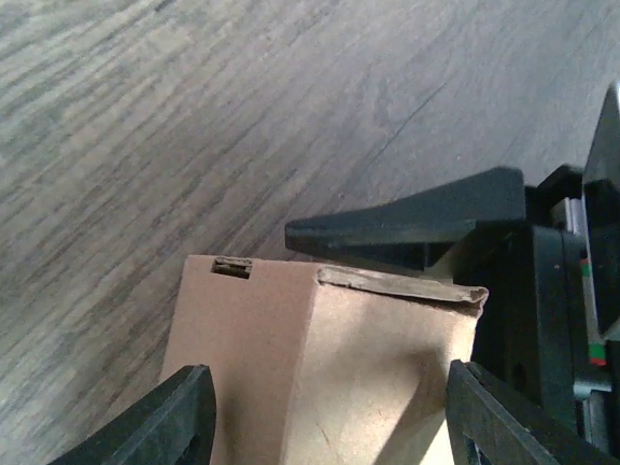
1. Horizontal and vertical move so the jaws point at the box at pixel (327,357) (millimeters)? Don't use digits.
One millimetre to the left, fifteen millimetres up
